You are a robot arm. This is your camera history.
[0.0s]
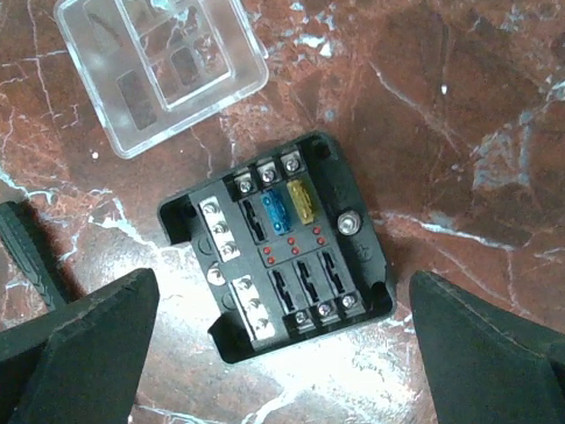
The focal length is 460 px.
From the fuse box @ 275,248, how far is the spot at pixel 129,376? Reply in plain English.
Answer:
0.10 meters
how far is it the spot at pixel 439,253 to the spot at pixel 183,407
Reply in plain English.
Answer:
Just about 0.17 meters.
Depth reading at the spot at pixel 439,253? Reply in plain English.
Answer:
The spot at pixel 439,253 sits about 0.21 meters away.
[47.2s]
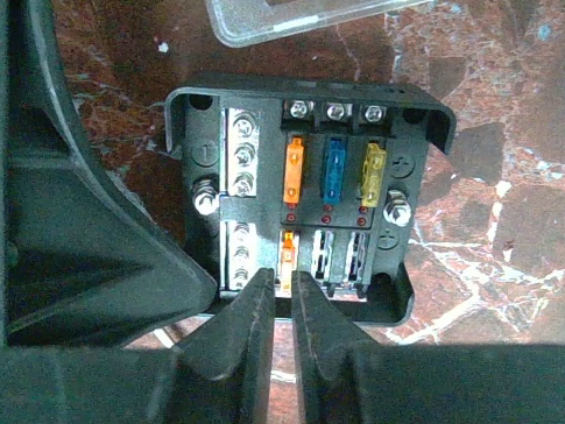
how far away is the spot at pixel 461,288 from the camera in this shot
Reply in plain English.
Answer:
The camera is 0.20 meters from the spot at pixel 461,288.
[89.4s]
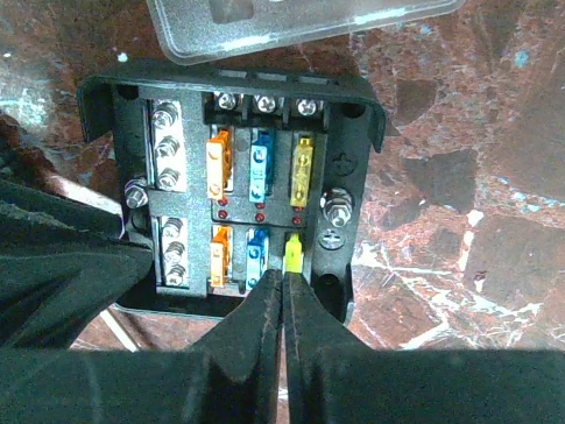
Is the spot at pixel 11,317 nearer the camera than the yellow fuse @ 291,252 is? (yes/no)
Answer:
yes
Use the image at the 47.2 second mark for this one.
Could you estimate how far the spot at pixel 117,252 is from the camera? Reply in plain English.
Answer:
Estimated at 0.13 meters.
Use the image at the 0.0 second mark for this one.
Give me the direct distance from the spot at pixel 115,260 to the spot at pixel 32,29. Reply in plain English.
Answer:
About 0.14 meters apart.
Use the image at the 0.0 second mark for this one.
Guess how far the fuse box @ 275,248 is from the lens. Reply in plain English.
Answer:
Its depth is about 0.21 meters.
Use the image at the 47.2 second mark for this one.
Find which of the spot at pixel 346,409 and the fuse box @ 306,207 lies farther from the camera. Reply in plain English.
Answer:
The fuse box @ 306,207, I'd say.
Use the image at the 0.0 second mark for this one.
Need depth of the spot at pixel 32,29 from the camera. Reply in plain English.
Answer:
Somewhere near 0.25 meters.
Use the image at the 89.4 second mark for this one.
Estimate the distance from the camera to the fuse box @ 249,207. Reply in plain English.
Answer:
0.15 meters or so.
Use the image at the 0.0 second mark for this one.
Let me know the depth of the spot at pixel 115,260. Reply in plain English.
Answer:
The depth is 0.26 meters.
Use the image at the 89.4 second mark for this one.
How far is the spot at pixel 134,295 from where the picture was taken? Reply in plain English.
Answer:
Its depth is about 0.17 meters.
